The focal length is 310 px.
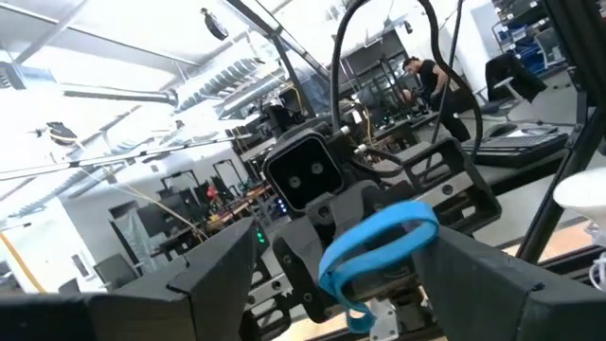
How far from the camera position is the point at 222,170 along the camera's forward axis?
5527mm

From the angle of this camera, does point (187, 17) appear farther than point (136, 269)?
No

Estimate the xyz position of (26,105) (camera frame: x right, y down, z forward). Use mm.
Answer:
(-3028, -736, 3290)

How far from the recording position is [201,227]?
440.0cm

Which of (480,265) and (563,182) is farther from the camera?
(563,182)

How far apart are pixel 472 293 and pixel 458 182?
4.79 inches

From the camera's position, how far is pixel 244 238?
0.292 ft

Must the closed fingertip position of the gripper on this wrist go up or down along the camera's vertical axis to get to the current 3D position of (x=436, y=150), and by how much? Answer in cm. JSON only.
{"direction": "up", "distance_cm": 3.4}

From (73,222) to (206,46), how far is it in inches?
137.69

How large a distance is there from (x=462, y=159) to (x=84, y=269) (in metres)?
6.14

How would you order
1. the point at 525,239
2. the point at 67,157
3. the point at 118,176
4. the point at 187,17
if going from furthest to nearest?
the point at 118,176, the point at 67,157, the point at 187,17, the point at 525,239

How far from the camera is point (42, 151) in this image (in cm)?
398.0

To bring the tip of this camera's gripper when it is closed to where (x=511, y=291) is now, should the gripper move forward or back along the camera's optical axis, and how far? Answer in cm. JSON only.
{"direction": "back", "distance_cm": 4.9}

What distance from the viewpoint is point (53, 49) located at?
10.361ft

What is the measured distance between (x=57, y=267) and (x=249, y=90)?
13.592 ft

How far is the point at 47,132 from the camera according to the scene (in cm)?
377.6

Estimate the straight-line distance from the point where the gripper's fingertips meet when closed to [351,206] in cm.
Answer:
6.3

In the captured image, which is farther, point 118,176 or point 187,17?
point 118,176

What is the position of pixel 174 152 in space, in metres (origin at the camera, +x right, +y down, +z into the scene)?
(-2.229, -0.366, 5.216)

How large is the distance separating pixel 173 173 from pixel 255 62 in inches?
91.22

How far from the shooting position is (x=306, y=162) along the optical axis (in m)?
0.21

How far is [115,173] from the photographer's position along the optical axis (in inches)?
192.50

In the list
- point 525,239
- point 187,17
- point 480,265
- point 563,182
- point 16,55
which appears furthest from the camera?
point 187,17

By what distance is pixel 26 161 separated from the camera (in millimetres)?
3882

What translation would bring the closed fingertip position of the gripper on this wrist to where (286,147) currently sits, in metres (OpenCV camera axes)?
(-0.023, -0.037, 0.099)

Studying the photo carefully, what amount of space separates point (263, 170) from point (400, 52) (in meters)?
5.48

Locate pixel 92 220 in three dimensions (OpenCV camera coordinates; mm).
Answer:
(-3488, 764, 4973)
